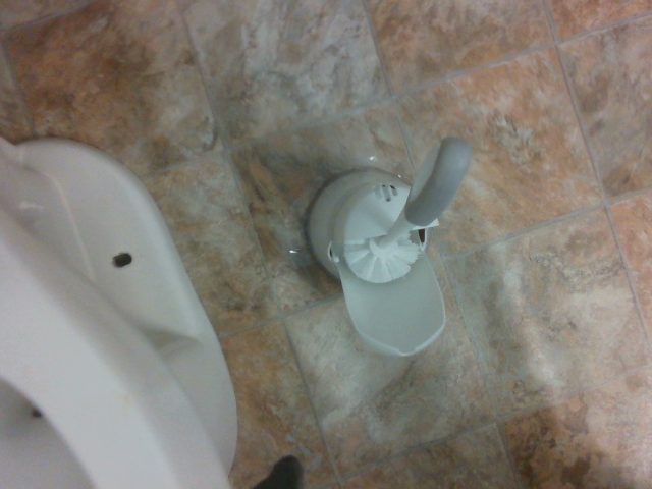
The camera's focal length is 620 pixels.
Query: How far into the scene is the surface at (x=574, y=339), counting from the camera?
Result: Maybe 72.6 centimeters.
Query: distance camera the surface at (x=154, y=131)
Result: 69.6 centimeters or so.
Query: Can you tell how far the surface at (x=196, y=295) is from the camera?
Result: Somewhere near 69.9 centimeters.
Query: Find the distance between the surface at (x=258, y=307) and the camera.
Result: 70.4 centimeters, roughly.
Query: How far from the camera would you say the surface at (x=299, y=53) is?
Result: It's about 70.7 centimeters away.
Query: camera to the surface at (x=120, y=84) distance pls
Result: Maybe 69.4 centimeters.
